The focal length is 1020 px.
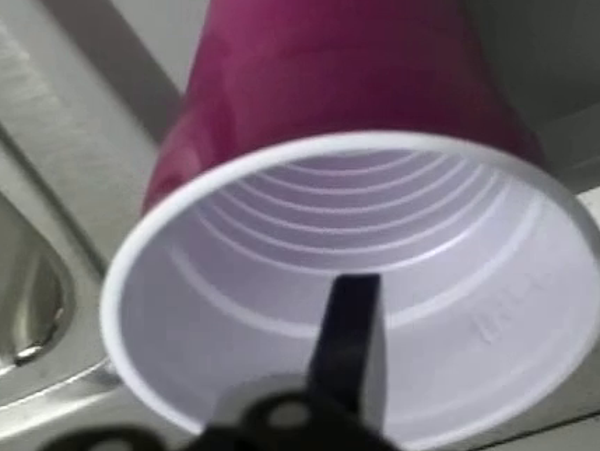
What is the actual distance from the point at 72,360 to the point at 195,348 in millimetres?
185

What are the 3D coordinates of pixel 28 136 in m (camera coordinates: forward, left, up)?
(0.310, 0.076, 0.026)

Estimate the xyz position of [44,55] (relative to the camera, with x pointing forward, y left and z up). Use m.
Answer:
(0.272, 0.064, 0.043)

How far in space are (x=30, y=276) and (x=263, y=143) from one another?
0.856 feet

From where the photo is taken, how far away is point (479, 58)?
0.20 m

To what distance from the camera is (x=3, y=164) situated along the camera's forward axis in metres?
0.32

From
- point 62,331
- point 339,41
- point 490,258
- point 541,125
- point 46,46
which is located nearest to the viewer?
point 339,41

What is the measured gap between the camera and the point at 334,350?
0.13 meters

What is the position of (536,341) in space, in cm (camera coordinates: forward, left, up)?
(20.4, -4.8, -2.4)

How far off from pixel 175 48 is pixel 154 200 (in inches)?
4.90

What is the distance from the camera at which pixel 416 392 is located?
223 mm

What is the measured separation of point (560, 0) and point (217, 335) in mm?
137

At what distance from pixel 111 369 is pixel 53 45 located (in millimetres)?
152

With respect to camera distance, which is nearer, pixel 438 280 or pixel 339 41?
pixel 339 41

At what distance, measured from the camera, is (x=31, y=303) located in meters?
0.39

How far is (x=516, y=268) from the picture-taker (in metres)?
0.21

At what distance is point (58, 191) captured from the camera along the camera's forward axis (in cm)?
32.6

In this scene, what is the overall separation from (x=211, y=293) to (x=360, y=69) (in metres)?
0.07

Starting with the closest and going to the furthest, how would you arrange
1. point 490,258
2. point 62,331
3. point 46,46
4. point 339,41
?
1. point 339,41
2. point 490,258
3. point 46,46
4. point 62,331

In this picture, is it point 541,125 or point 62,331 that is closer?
point 541,125

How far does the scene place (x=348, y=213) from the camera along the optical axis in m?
0.24

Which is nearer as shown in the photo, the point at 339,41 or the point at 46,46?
the point at 339,41

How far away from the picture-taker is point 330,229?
23.8 centimetres
